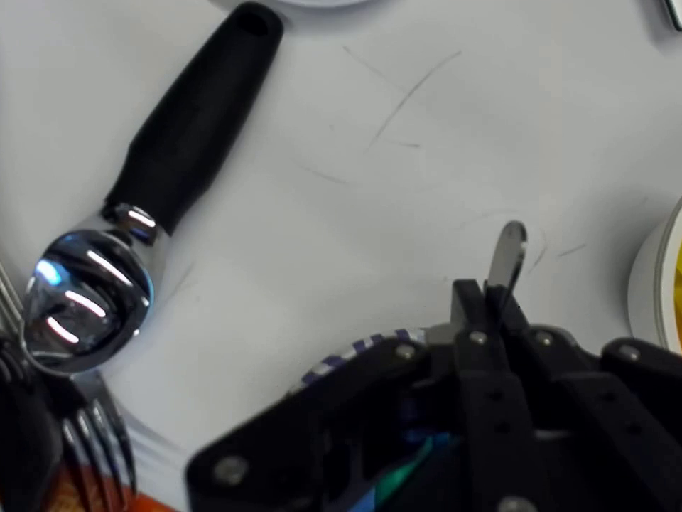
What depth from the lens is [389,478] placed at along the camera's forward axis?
11.4cm

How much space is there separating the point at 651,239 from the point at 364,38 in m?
0.19

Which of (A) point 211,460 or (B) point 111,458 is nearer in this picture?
(A) point 211,460

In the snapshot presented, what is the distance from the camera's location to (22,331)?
21.6 cm

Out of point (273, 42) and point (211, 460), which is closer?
point (211, 460)

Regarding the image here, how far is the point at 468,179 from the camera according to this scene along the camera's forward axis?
10.93 inches

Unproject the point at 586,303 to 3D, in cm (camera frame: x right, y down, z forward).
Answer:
(13.9, 2.7, 28.5)

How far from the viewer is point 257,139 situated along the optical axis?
0.846 ft

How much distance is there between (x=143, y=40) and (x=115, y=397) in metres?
0.16

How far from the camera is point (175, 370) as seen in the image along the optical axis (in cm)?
24.1

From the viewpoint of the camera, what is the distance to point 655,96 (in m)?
0.31

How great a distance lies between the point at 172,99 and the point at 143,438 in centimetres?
14.8

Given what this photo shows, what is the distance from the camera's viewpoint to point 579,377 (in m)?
0.10

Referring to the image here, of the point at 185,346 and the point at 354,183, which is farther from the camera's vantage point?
the point at 354,183

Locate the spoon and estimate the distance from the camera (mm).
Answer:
[509, 252], 163 mm

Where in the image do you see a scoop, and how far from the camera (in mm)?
(189, 127), 230 mm

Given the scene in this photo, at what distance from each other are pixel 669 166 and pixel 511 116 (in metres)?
0.11

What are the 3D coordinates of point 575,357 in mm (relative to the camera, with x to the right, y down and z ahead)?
(54, 23, 116)

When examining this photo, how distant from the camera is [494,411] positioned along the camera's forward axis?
91 millimetres
